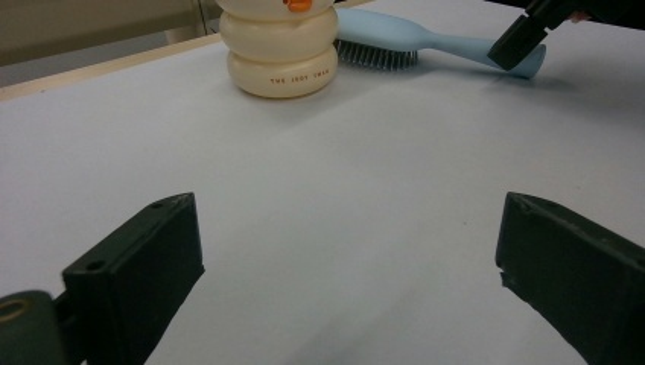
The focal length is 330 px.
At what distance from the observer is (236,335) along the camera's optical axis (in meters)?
0.143

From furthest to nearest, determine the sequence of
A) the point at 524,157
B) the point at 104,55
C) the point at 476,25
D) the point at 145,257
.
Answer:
the point at 104,55 → the point at 476,25 → the point at 524,157 → the point at 145,257

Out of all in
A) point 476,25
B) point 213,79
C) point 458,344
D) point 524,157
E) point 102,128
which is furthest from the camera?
point 476,25

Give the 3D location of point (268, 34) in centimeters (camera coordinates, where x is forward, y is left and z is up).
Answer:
(25.1, 4.1, 11.4)

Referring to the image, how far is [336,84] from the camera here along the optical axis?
0.321 meters

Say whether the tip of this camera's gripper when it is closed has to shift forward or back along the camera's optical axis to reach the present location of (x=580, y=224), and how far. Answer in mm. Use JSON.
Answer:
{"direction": "back", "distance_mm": 41}

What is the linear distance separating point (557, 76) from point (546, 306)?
1.135ft

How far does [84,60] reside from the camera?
1.447m

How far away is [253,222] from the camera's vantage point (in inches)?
7.53

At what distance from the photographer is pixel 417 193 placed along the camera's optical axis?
0.210 meters

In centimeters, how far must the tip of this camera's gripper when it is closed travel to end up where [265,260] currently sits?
7.8

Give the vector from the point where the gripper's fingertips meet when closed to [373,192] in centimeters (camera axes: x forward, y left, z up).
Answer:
(9.7, -2.3, 0.1)

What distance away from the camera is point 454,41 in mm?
317

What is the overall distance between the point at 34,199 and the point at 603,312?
0.274 meters

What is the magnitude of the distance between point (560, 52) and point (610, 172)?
0.223 meters

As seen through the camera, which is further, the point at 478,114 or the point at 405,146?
the point at 478,114

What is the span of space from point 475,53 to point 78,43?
1.665m

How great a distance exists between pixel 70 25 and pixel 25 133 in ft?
4.812

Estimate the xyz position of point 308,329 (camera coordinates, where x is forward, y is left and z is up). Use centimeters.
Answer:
(14.6, 0.6, -6.5)

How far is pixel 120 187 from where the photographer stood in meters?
0.212

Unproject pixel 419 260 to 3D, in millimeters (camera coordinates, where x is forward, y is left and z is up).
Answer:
(173, -51, -41)

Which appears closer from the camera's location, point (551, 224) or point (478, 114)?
point (551, 224)

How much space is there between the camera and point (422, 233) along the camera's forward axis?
186 millimetres

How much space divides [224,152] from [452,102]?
0.202 meters

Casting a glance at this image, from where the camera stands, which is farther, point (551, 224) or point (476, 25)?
point (476, 25)

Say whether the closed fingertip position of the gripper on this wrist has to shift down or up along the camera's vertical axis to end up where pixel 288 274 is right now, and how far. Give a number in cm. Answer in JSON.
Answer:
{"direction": "down", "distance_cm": 3.9}

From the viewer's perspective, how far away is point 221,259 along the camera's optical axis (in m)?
0.172
